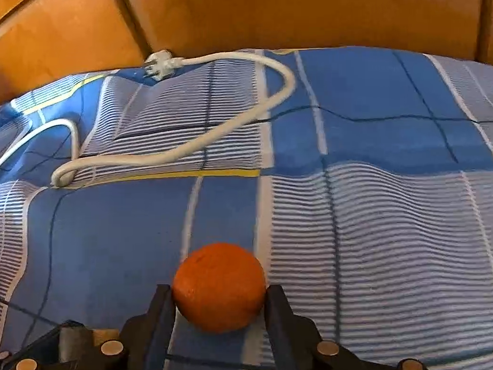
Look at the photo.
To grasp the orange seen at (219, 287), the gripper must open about 3.9 cm.
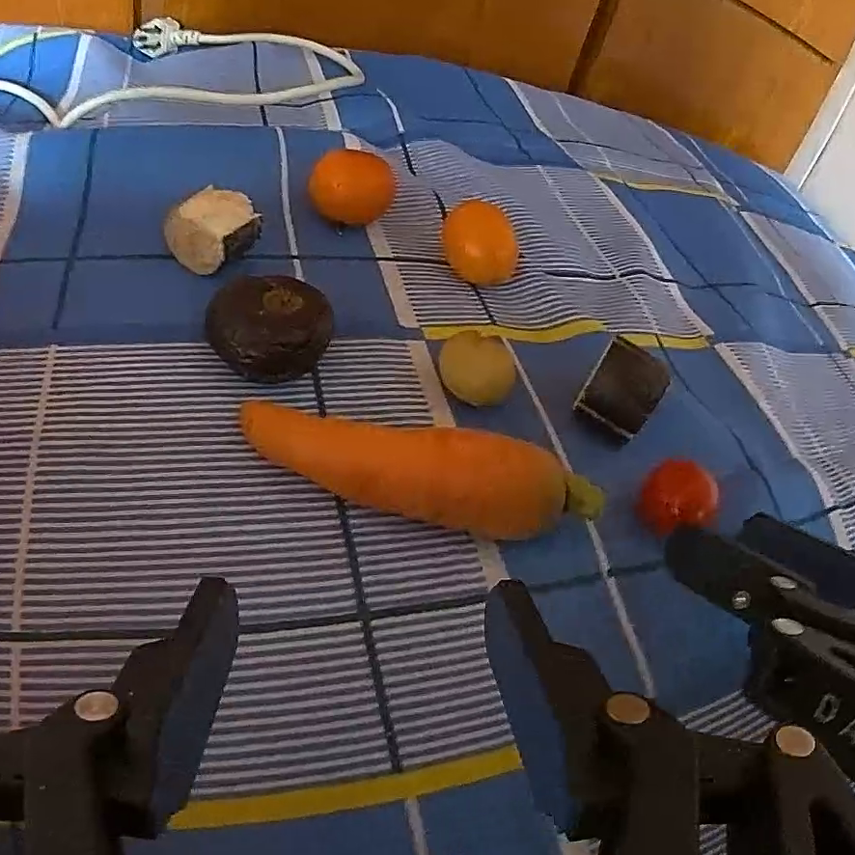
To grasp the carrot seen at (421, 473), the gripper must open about 2.7 cm.
